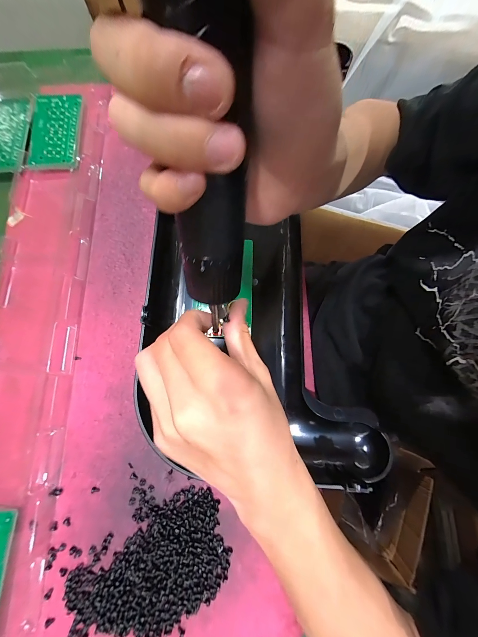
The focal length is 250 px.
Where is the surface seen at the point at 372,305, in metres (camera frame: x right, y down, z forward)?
(0.213, -0.018, 0.406)

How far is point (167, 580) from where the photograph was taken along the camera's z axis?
19.1cm

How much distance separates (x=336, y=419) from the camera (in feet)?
0.705

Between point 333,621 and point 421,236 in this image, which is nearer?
point 333,621

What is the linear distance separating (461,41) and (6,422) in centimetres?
124.2

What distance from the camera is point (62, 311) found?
0.254m

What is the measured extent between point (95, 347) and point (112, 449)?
99mm

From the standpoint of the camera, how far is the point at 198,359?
126mm

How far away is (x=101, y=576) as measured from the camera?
0.195 m

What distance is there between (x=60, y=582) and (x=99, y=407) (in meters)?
0.139

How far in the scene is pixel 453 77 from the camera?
0.729m

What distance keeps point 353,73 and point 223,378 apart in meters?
0.965

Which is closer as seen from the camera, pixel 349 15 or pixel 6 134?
pixel 6 134

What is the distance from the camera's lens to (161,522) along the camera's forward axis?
0.667ft

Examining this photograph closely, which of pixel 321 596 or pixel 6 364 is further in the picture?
pixel 6 364

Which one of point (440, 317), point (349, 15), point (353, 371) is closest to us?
point (440, 317)

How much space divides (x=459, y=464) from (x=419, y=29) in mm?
1045

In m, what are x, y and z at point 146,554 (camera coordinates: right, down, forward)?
(-0.077, 0.197, 0.198)

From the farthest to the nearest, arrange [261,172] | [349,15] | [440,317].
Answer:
[349,15]
[440,317]
[261,172]

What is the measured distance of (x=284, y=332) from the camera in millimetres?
249

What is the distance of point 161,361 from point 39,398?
186mm

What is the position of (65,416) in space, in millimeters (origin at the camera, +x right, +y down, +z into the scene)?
(-166, 95, 229)

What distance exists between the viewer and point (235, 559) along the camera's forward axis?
202 millimetres
